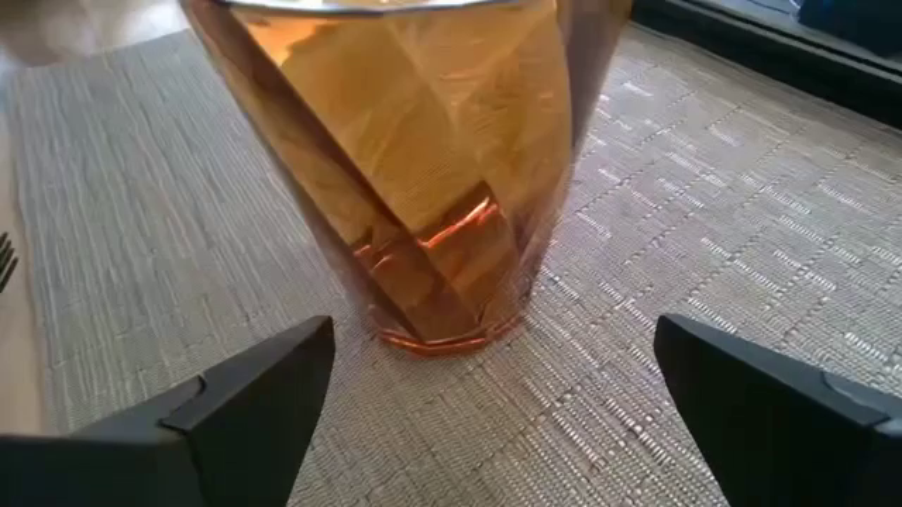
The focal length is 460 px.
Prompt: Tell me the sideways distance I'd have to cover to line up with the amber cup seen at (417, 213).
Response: left 1.9 centimeters

